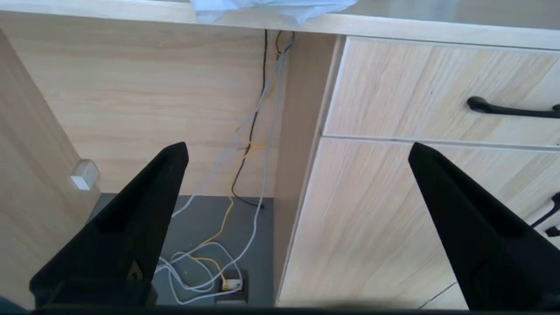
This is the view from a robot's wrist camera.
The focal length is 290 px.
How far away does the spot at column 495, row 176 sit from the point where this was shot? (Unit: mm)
It's about 412 mm away.

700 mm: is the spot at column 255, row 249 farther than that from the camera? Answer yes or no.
yes

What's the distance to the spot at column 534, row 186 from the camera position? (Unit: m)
Roughly 0.430 m from the viewpoint.

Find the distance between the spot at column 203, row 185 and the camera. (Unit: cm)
118.0 cm.

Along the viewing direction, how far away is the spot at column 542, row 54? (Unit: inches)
It's about 11.1 in away.

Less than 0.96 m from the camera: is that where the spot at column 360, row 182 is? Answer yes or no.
yes

